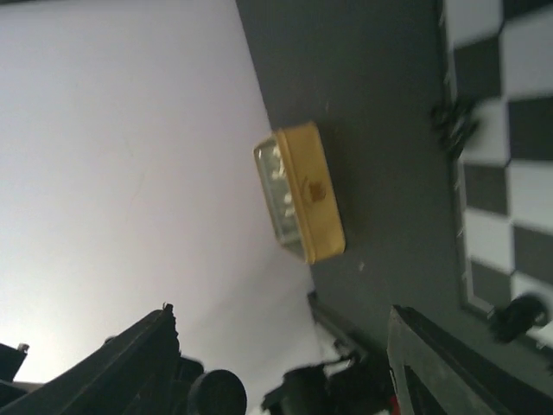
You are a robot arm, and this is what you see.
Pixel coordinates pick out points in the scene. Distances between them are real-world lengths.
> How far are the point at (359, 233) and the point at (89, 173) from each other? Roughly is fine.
The point at (89, 173) lies at a distance from the point at (359, 233) of about 54 centimetres.
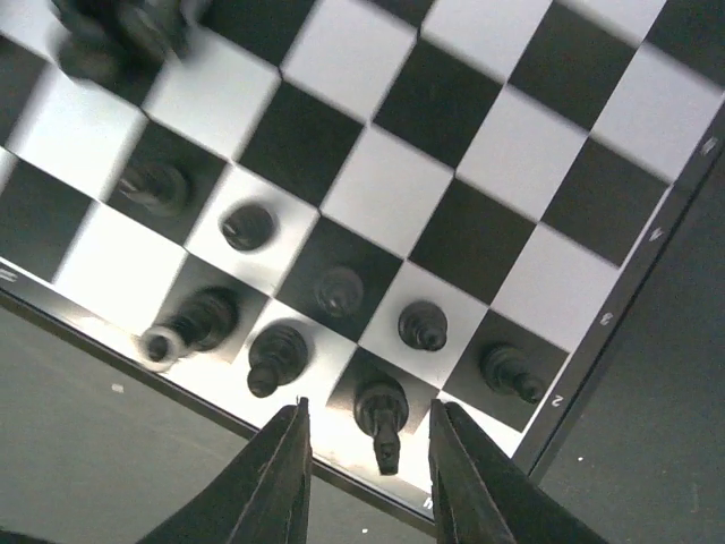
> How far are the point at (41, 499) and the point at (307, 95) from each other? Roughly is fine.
The point at (307, 95) lies at a distance from the point at (41, 499) of about 18 centimetres.
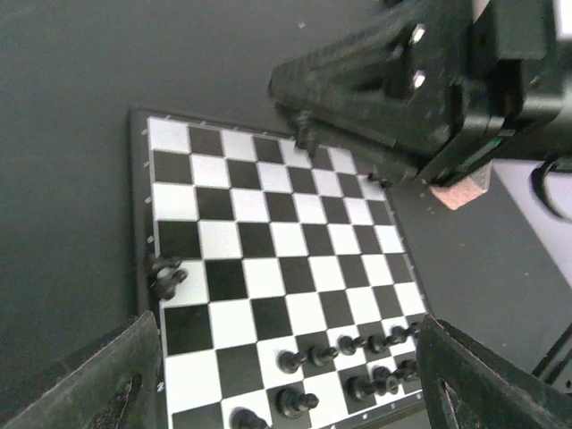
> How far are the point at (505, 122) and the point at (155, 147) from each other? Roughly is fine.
The point at (155, 147) lies at a distance from the point at (505, 122) of about 24 centimetres.
